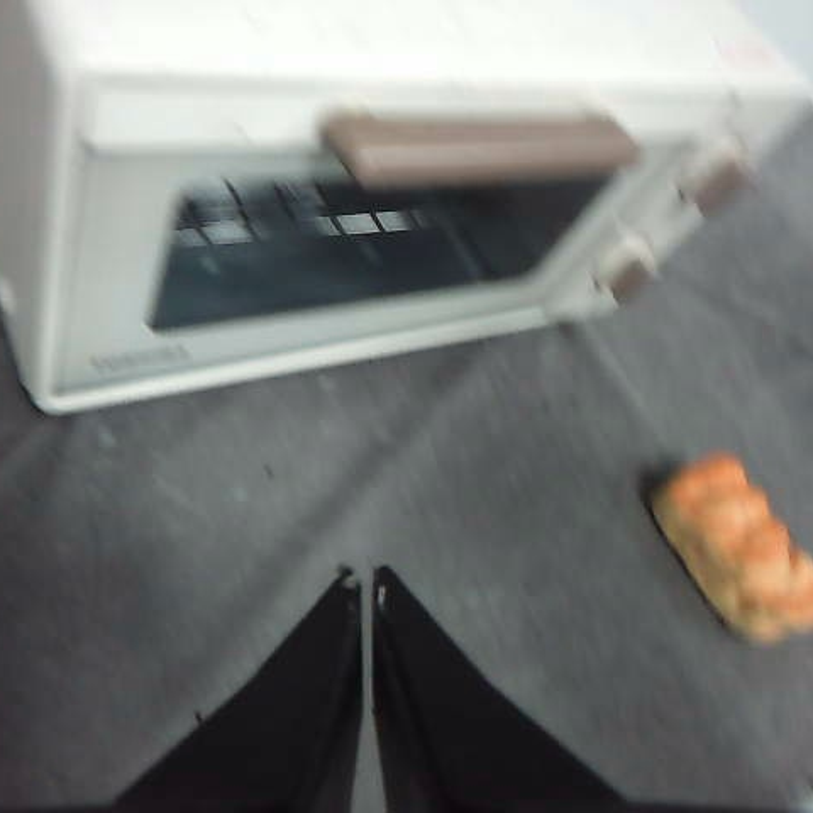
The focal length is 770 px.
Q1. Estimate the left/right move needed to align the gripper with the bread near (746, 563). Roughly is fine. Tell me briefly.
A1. Just about 201 mm right.

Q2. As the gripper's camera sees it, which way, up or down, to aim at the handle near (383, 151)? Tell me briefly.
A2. Up, in the camera frame.

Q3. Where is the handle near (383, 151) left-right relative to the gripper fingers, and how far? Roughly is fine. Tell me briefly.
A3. 5 mm right, roughly.

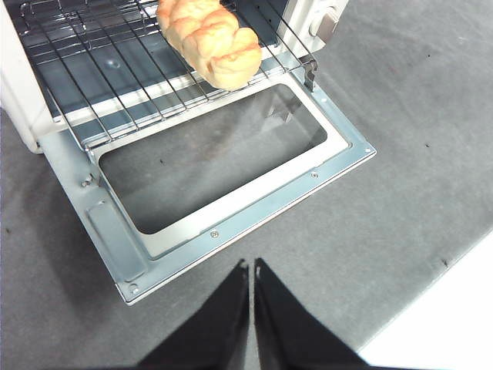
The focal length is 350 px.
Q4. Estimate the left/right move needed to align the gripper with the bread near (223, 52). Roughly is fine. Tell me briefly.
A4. Just about 25 mm left.

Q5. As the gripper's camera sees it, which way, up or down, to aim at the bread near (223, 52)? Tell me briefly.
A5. Up, in the camera frame.

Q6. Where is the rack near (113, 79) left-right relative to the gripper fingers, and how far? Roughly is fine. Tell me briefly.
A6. 145 mm left, roughly.

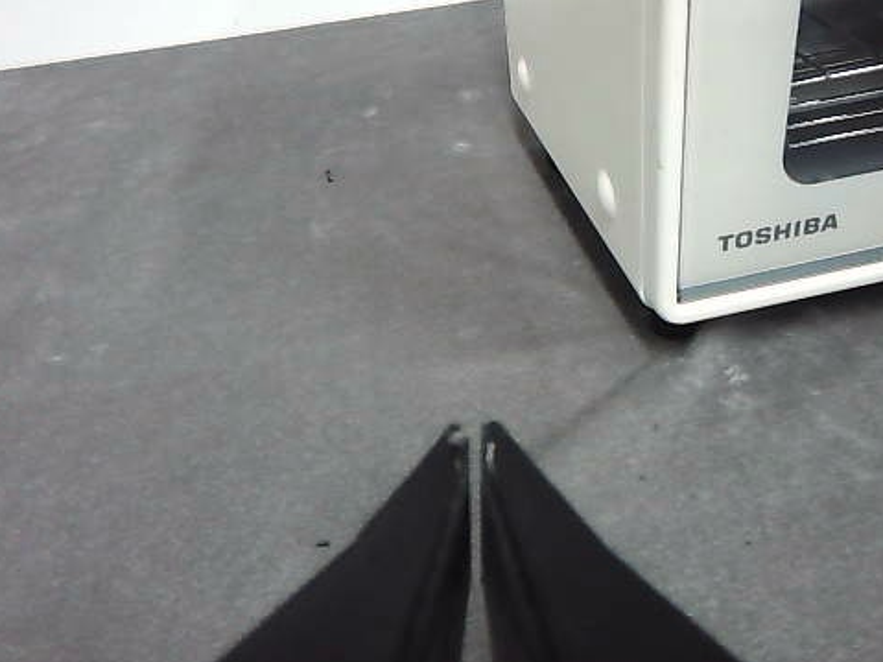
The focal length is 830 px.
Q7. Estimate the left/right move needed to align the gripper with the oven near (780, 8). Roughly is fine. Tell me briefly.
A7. Just about 83 mm right.

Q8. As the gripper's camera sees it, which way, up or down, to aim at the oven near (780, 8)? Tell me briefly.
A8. Up, in the camera frame.

